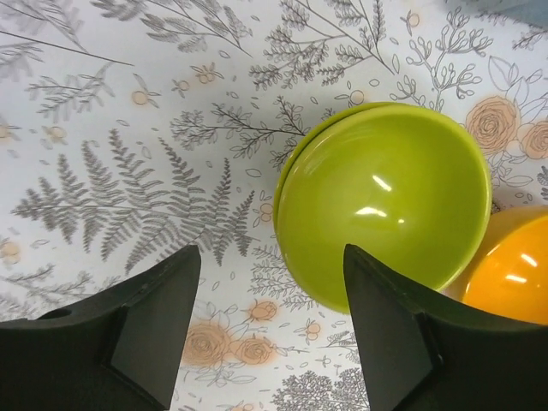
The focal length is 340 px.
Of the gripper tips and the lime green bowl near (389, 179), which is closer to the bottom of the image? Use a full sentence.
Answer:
The gripper tips are nearer the bottom of the image than the lime green bowl near (389, 179).
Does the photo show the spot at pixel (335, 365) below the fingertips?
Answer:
Yes.
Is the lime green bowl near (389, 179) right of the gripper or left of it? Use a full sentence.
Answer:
Relative to my fingers, the lime green bowl near (389, 179) is on my right.
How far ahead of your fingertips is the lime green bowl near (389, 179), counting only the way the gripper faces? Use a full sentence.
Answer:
To be level with the lime green bowl near (389, 179), the gripper must still advance 6.0cm.
